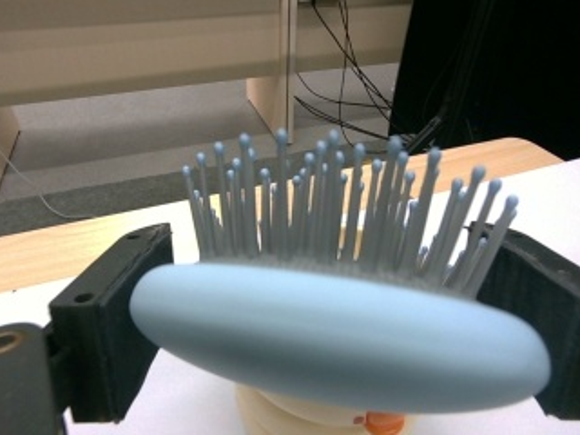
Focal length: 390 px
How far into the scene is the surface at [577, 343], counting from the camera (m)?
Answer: The surface at [577, 343] lies at roughly 0.068 m from the camera.
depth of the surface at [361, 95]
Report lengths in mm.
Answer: Along the camera's viewing axis, the surface at [361, 95] is 2290 mm out.
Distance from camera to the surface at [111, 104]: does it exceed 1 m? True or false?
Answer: True
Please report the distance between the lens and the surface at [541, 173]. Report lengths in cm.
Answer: In this image, the depth of the surface at [541, 173] is roughly 44.2 cm.
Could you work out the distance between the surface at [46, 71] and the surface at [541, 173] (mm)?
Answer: A straight line from the surface at [46, 71] to the surface at [541, 173] would be 1483 mm long.
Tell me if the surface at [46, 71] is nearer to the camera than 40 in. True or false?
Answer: False
